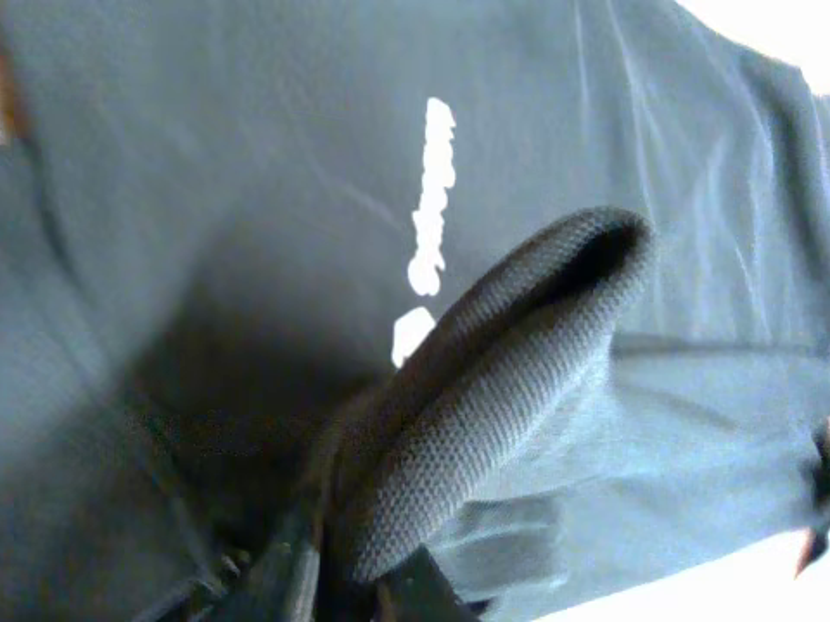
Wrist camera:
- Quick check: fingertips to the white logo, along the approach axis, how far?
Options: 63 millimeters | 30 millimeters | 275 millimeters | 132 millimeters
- 132 millimeters
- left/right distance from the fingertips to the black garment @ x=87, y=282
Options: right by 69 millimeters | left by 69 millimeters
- left by 69 millimeters
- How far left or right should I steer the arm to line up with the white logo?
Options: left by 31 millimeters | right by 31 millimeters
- right by 31 millimeters
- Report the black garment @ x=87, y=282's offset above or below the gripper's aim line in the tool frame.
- up by 13 millimeters
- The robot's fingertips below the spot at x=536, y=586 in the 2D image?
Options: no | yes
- no
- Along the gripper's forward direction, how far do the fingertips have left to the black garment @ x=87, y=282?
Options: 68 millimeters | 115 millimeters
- 68 millimeters
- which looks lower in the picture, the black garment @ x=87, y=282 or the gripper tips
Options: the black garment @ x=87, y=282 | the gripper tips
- the gripper tips
